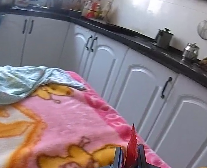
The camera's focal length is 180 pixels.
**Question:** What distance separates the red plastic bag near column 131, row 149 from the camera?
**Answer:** 9.8 centimetres.

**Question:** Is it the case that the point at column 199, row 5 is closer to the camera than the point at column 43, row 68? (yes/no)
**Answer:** No.

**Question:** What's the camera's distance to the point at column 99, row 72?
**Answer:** 140.5 centimetres.

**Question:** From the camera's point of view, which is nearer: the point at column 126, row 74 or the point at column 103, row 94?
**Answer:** The point at column 126, row 74.

